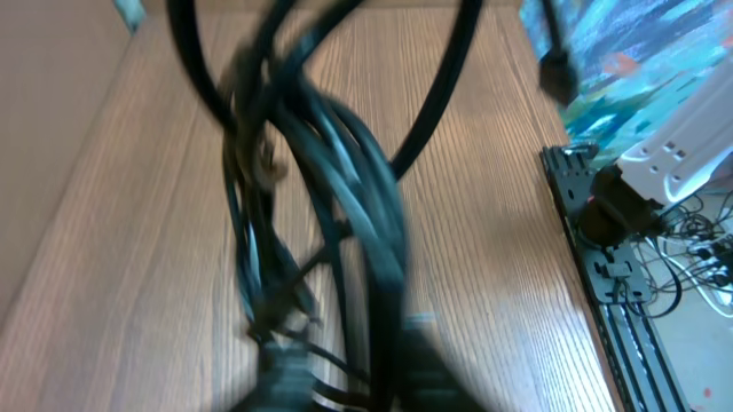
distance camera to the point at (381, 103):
65.5 cm
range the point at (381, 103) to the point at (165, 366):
50.6 cm
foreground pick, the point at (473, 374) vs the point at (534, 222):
The point at (473, 374)
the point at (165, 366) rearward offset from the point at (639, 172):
9.3 cm
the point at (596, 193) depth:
41.2 cm
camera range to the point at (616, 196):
38.7 cm
